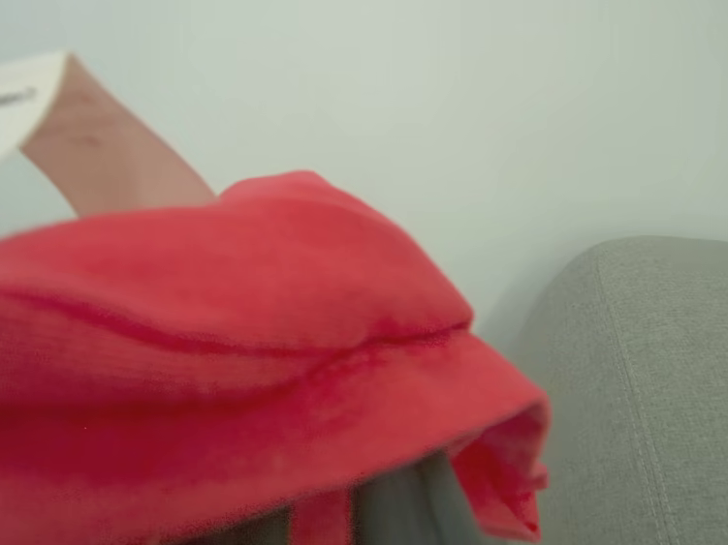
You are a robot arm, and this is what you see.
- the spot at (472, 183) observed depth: 55 centimetres
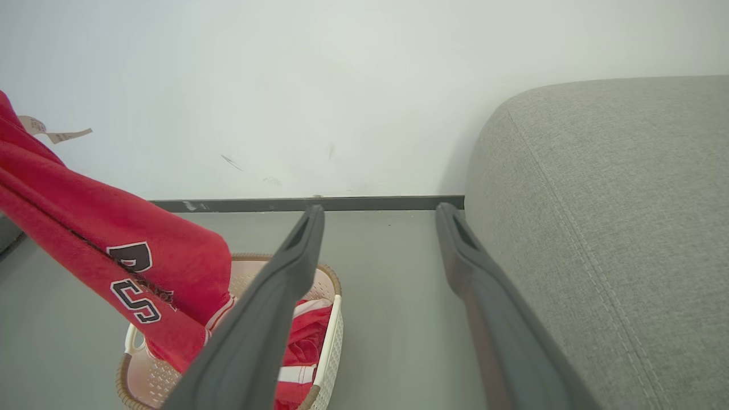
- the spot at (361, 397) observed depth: 43 centimetres
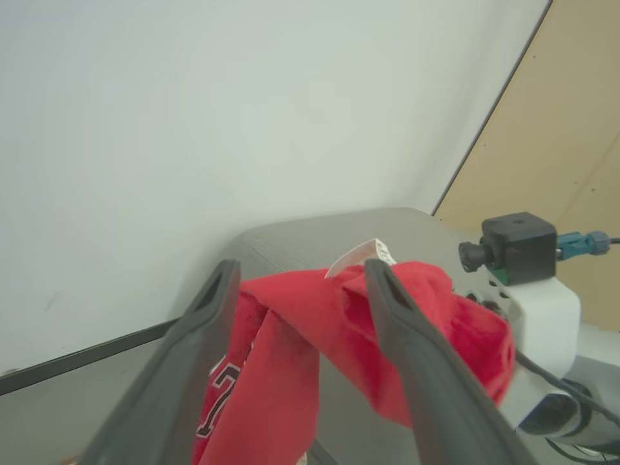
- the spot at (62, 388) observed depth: 58 centimetres
